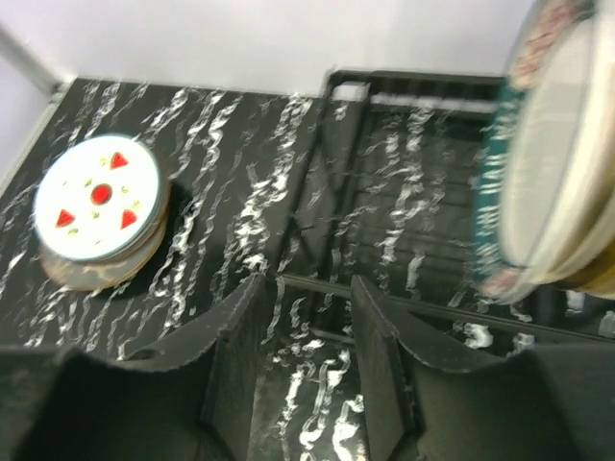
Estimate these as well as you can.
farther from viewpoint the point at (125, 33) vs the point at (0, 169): The point at (0, 169)
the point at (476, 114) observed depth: 0.60m
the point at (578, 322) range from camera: 0.46m
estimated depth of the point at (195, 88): 0.73m
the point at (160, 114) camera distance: 0.71m
